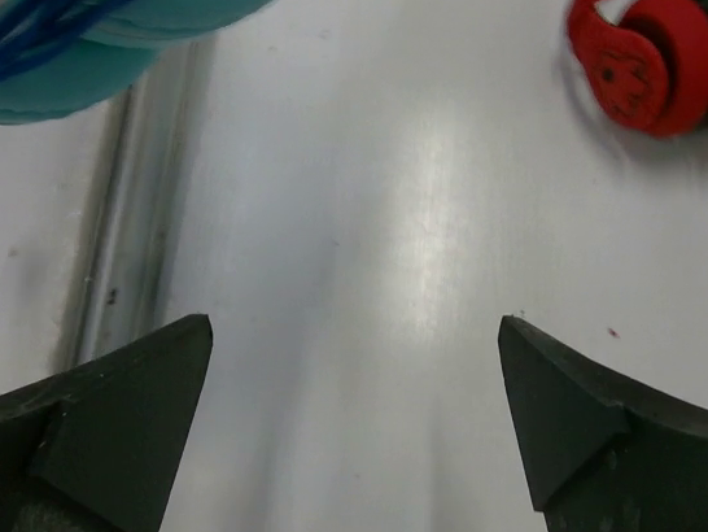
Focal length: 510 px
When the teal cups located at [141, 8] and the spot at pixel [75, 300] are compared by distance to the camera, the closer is the teal cups located at [141, 8].
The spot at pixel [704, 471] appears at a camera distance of 5.6 cm.
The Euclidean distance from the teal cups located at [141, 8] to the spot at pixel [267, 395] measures 23.6 cm.
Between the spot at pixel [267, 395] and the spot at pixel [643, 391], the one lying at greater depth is the spot at pixel [267, 395].
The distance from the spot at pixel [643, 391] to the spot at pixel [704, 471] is 3.4 cm.
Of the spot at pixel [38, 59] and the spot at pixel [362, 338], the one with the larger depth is the spot at pixel [362, 338].
